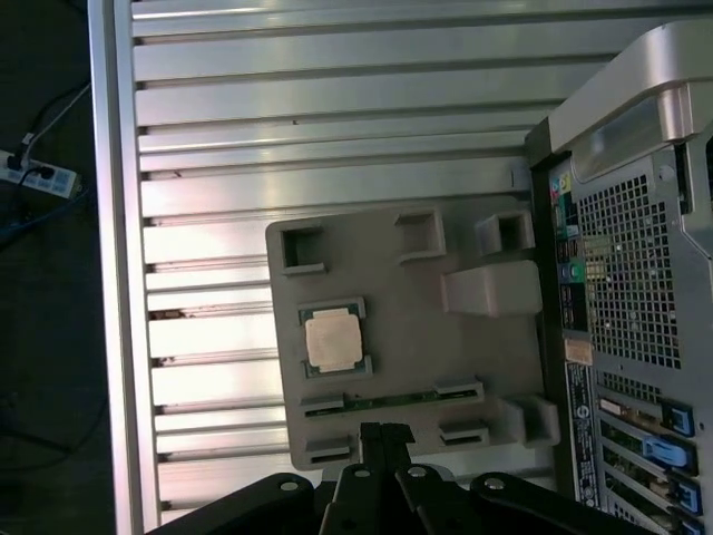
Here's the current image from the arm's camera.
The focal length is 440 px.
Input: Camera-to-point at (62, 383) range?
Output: 115.7 cm
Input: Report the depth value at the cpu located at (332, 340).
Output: 35.2 cm
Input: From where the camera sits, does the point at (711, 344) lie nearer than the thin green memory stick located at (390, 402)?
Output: Yes
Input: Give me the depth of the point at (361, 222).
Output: 37.1 cm
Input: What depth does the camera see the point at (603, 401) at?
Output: 33.1 cm
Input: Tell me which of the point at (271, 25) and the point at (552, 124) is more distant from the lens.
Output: The point at (271, 25)
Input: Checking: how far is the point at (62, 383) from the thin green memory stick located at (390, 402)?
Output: 114.7 cm
